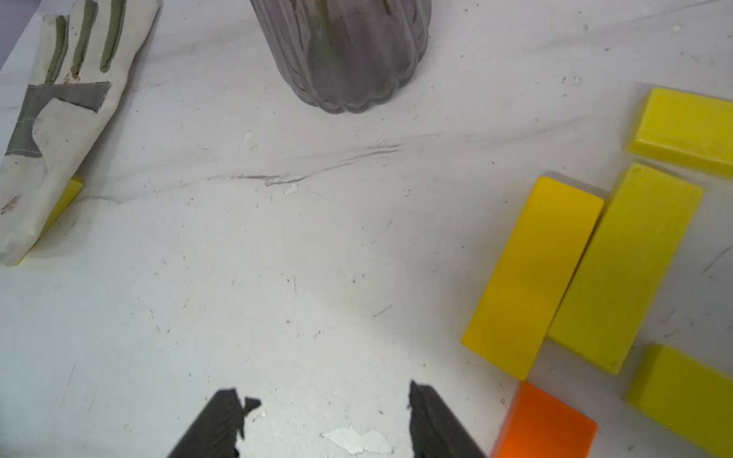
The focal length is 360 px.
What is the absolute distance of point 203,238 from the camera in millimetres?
245

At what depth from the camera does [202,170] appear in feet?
0.845

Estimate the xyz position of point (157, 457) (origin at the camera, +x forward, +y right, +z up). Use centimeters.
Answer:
(21.9, -13.4, -13.5)

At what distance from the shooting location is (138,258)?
0.253m

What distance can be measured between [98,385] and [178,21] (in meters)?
0.289

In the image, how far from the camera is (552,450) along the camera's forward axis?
0.173 metres

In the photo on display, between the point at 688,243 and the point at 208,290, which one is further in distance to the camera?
the point at 208,290

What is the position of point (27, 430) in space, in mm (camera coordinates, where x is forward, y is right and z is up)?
(241, -250, -138)

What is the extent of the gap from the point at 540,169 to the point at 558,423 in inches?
4.67

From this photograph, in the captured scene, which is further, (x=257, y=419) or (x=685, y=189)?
(x=257, y=419)

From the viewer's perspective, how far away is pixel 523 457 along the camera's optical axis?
17.4 centimetres

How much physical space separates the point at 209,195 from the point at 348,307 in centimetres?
12.9

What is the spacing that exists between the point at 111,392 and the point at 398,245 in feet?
0.719

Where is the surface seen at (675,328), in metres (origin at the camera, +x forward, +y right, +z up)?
(0.187, 0.140, -0.042)

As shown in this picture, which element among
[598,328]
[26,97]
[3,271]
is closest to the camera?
[598,328]

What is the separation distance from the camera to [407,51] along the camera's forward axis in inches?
8.20

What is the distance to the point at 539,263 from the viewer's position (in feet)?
0.630

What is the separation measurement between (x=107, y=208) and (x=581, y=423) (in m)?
0.334

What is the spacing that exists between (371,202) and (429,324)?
75mm

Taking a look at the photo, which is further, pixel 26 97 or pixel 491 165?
pixel 26 97

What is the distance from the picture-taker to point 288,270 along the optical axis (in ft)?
0.751

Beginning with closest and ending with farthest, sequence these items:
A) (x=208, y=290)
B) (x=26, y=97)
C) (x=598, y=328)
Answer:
1. (x=598, y=328)
2. (x=208, y=290)
3. (x=26, y=97)

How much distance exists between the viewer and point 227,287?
0.234 meters
